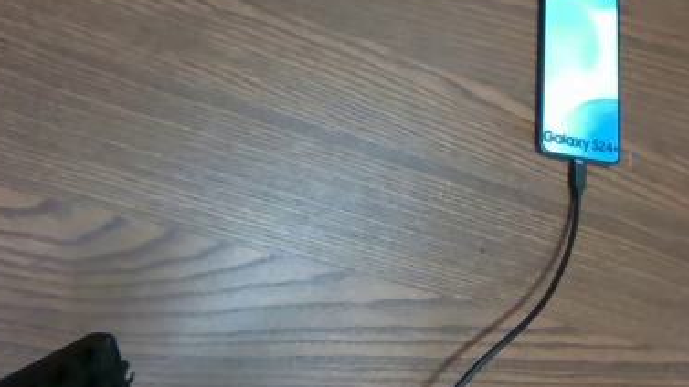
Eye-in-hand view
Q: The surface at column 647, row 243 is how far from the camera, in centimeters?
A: 46.4 cm
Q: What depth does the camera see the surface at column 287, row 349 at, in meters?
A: 0.383 m
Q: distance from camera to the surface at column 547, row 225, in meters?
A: 0.443 m
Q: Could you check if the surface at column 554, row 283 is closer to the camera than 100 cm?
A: Yes
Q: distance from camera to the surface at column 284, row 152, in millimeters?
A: 399 mm
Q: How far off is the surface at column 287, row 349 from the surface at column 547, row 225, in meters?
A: 0.211 m
